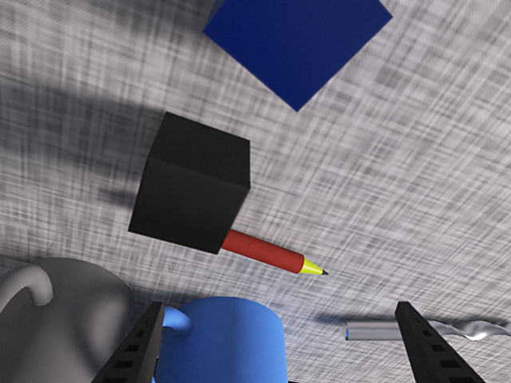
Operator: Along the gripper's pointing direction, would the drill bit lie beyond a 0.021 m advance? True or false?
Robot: true
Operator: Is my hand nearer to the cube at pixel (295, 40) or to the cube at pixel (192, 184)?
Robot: the cube at pixel (192, 184)
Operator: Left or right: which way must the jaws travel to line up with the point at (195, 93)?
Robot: left
